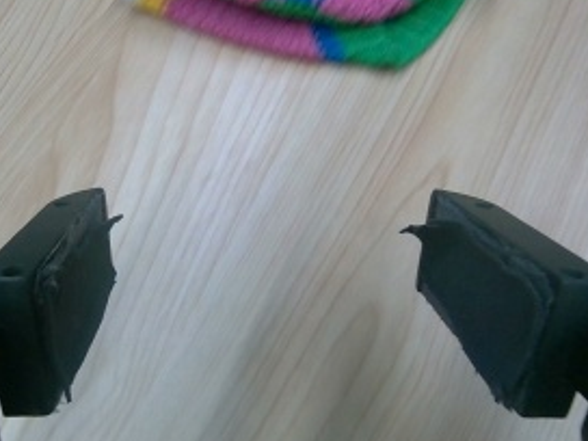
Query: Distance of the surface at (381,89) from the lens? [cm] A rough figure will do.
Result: 16 centimeters
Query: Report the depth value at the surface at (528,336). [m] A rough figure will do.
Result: 0.07 meters
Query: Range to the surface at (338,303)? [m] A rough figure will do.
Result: 0.14 meters
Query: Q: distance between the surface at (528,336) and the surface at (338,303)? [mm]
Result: 71 millimeters
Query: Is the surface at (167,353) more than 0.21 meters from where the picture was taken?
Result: no
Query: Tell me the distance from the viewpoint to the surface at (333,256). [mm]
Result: 146 millimeters
